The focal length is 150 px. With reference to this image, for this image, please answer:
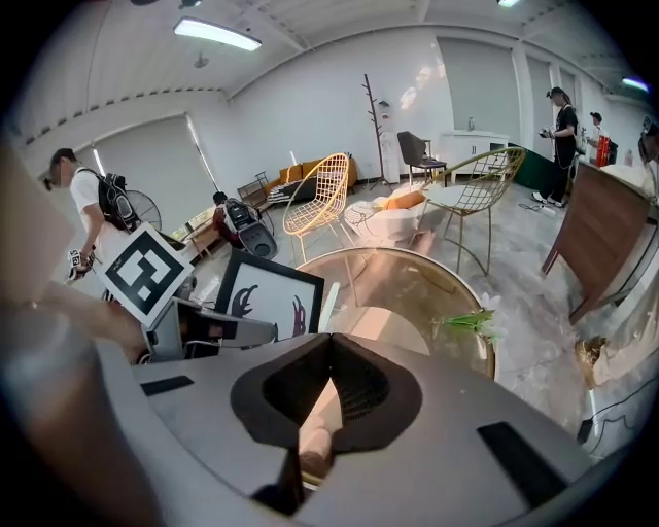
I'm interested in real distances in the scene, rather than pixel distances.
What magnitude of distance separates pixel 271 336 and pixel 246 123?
415.6cm

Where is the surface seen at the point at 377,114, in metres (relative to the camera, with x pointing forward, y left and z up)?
(1.858, -0.708, 2.197)

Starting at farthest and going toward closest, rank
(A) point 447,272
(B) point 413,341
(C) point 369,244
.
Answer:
(C) point 369,244, (B) point 413,341, (A) point 447,272

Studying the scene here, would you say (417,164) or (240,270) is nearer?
(240,270)

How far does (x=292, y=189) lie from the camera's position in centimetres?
270.8

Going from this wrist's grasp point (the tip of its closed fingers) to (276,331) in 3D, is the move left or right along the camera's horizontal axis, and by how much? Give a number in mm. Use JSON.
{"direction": "left", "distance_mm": 70}

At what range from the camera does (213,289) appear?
57.19 inches

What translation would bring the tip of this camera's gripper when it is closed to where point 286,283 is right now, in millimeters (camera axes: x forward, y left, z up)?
(111, 57, 15)

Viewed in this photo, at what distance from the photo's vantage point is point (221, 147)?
2.381 metres

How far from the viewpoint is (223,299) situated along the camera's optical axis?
166 millimetres

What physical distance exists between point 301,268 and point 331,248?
86.0 centimetres

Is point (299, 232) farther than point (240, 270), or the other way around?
point (299, 232)

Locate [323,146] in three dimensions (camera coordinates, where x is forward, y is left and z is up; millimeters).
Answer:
(2593, 144, 2089)

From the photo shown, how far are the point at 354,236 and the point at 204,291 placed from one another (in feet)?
5.865

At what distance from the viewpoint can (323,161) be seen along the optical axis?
91.5 centimetres

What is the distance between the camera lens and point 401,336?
49.1 centimetres

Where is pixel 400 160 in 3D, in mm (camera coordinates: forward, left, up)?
(2305, -1178, 1667)

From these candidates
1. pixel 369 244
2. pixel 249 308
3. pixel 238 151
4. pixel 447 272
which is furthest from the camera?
pixel 238 151

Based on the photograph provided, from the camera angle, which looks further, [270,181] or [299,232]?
[270,181]

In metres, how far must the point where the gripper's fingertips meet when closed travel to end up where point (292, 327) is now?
0.128

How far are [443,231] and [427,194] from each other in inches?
25.30

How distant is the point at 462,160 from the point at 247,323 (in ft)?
9.717

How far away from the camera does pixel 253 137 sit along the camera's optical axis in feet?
8.835

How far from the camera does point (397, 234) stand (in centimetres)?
100.8

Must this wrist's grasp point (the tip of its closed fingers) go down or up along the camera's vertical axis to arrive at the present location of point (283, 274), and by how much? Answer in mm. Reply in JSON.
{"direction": "up", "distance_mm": 28}

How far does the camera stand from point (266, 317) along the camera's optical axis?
0.633 feet

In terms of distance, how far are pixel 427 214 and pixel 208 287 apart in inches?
87.46
